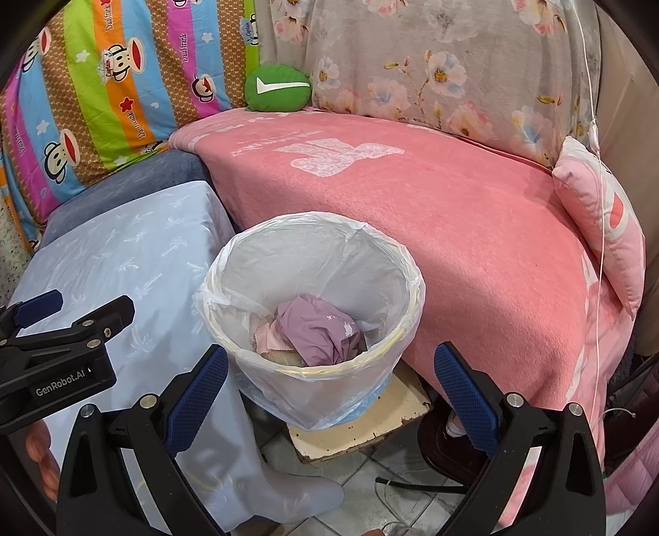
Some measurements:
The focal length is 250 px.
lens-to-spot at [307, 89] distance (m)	1.035
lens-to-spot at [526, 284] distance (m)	0.243
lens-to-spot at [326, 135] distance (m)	0.647
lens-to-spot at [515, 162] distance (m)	0.581
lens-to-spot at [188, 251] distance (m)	0.336
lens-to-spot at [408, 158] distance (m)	0.511
